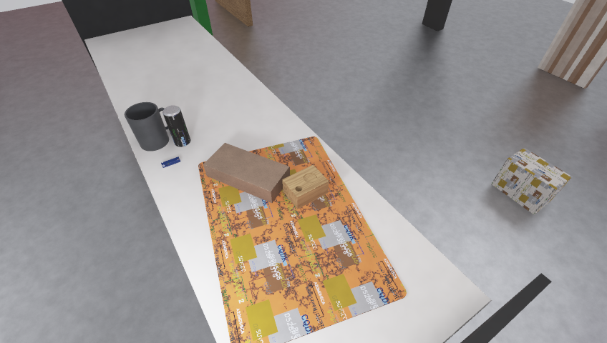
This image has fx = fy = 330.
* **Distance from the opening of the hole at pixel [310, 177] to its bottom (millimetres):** 5
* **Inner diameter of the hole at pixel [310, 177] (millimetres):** 38
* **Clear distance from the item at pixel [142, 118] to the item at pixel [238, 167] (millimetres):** 211
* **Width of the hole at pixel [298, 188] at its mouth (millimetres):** 19
